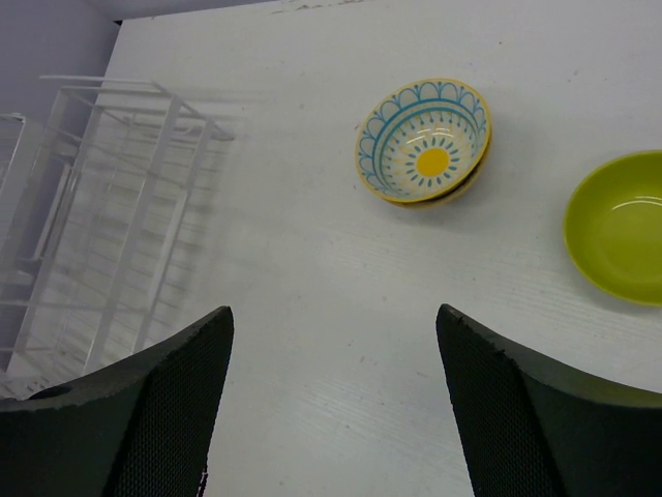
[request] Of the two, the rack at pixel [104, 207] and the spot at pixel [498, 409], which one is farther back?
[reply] Farther: the rack at pixel [104, 207]
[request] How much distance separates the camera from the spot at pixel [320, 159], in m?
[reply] Somewhere near 0.485 m.
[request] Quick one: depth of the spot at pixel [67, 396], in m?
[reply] It's roughly 0.067 m from the lens.
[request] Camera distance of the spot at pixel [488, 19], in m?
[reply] That's 0.422 m.
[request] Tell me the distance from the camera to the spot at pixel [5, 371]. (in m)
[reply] Its depth is about 0.716 m.
